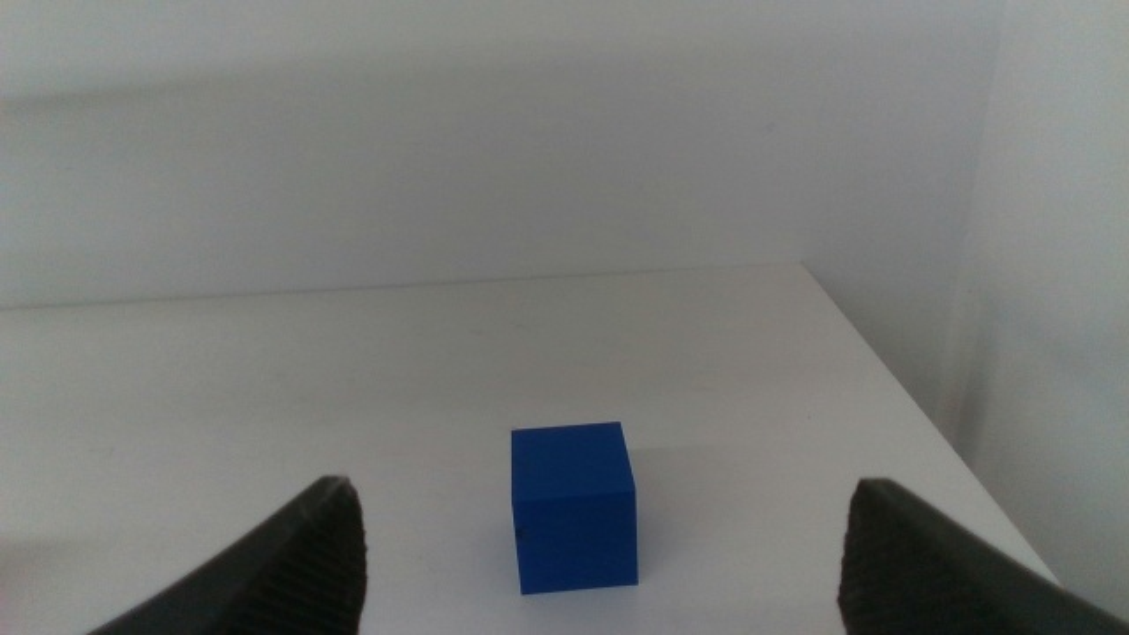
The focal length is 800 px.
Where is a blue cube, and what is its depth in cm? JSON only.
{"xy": [570, 464], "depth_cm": 33.2}
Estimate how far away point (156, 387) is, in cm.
52.9
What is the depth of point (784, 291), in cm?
61.4
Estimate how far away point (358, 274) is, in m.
0.66
